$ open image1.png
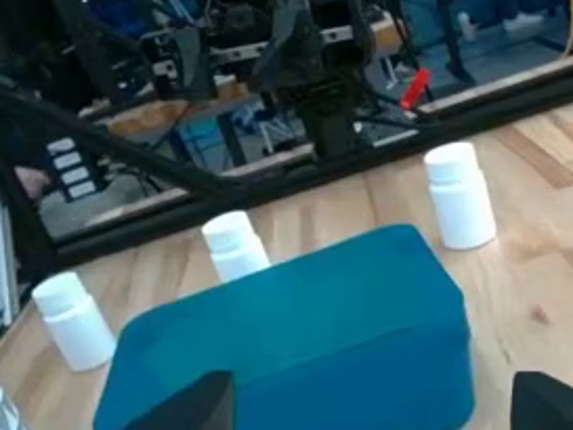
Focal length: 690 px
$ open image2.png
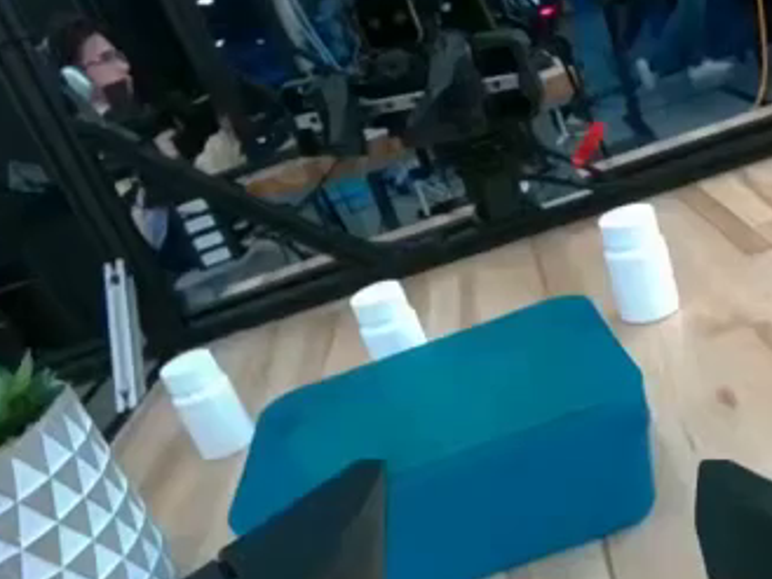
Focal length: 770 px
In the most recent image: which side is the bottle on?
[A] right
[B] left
B

